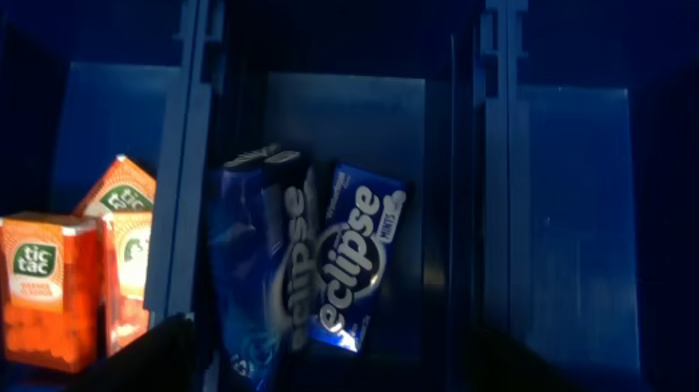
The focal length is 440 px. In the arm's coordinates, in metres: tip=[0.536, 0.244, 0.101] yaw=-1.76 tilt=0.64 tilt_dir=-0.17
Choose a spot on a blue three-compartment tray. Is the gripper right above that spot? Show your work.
Blue three-compartment tray: pixel (542, 91)
Going straight down, the gripper lands at: (337, 290)
Gap right in the picture ≈ 0.099 m
Gap up in the picture ≈ 0.096 m
Picture right, in the arm's axes = (cos(yaw), sin(yaw)) = (cos(-1.76), sin(-1.76)) = (-0.188, -0.982)
Picture up, in the arm's axes = (-sin(yaw), cos(yaw)) = (0.982, -0.188)
Move = gap right * picture right + gap up * picture up = 0.099 * (-0.188, -0.982) + 0.096 * (0.982, -0.188) = (0.076, -0.115) m
Goal = tip + move = (0.536, 0.244) + (0.076, -0.115) = (0.612, 0.129) m
Distance to move = sqrt(0.076^2 + (-0.115)^2) = 0.138 m
Lined up (within 0.02 m)? 0.138 >= 0.02, so no
